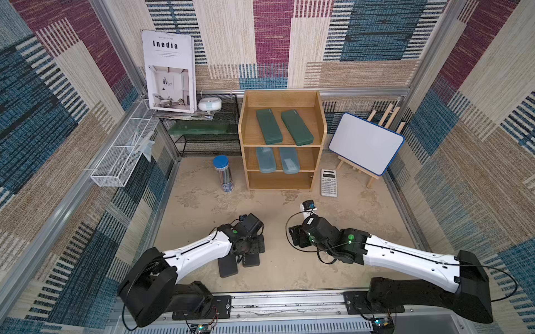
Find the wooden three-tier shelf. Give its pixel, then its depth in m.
(284, 132), 0.869 m
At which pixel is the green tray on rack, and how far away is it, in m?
(179, 126), 1.012 m
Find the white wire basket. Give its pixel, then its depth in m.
(114, 168), 0.718 m
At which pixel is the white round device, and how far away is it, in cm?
(208, 103), 87.6 cm
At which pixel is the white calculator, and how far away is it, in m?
(329, 177), 1.097 m
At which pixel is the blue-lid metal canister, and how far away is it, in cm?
(220, 163), 92.0 cm
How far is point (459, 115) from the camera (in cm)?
73.0
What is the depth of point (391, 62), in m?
0.88
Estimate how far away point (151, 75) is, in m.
0.79
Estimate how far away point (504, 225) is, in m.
0.60
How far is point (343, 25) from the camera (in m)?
0.77
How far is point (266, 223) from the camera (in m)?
0.95
